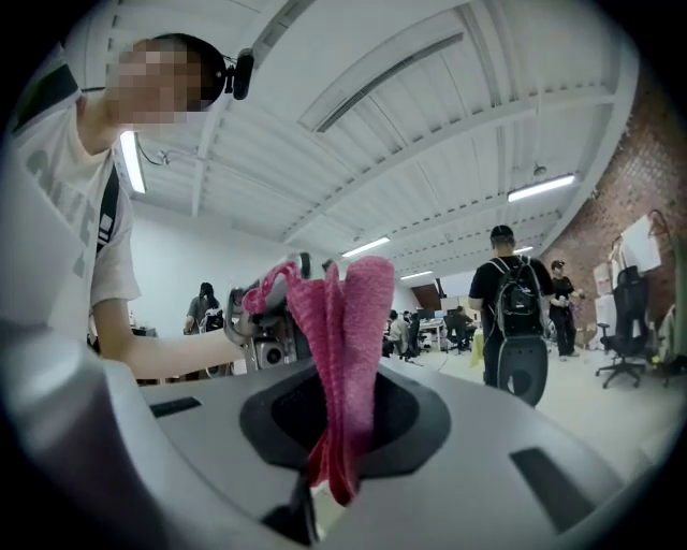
<question>Nearer to camera: pixel [347, 359], or pixel [208, 239]? Tell me briefly.</question>
<answer>Pixel [347, 359] is closer to the camera.</answer>
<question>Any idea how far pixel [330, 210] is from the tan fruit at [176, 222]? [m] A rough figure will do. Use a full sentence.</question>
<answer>I can't tell, because I don't see any tan fruit.</answer>
